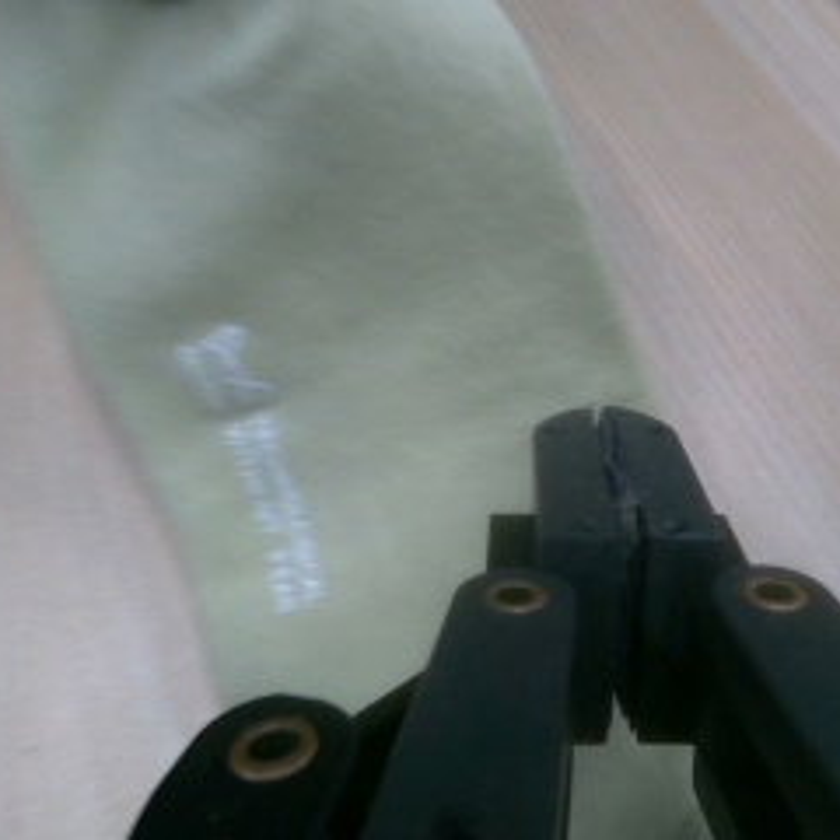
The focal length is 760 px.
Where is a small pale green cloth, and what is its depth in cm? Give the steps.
Position in the image: (295, 183)
Edges: (99, 381), (577, 211)
Size in pixels = sqrt((577 - 99)^2 + (381 - 211)^2) = 507 px
Physical size ≈ 9.1 cm
Depth = focal length * physical size / size in pixels = 760 * 9.1 / 507 = 13.6 cm
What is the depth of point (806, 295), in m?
0.141
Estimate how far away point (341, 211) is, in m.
0.138
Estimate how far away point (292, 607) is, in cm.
10.4
